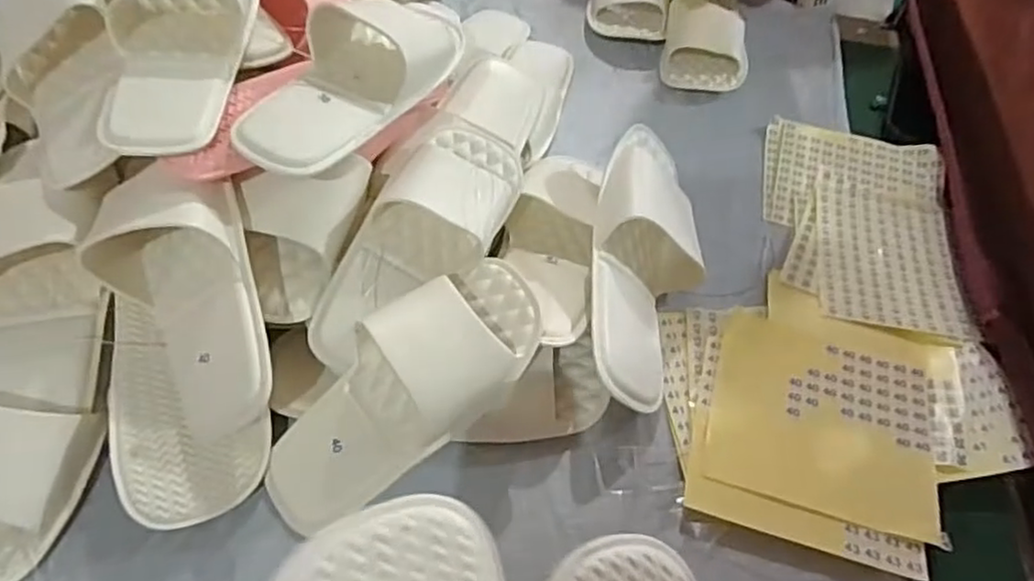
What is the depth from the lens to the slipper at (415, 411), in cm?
46.8
